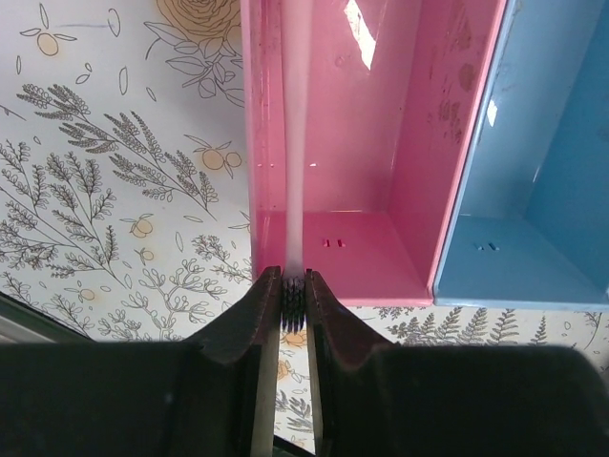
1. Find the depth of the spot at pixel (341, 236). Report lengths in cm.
About 18.4 cm from the camera.
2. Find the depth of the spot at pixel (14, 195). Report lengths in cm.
About 20.5 cm from the camera.
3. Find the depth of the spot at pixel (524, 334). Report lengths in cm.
About 27.2 cm from the camera.
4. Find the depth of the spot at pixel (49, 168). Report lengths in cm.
About 19.8 cm from the camera.
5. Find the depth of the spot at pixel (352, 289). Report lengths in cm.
About 15.0 cm from the camera.
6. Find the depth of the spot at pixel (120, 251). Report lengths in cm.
About 22.5 cm from the camera.
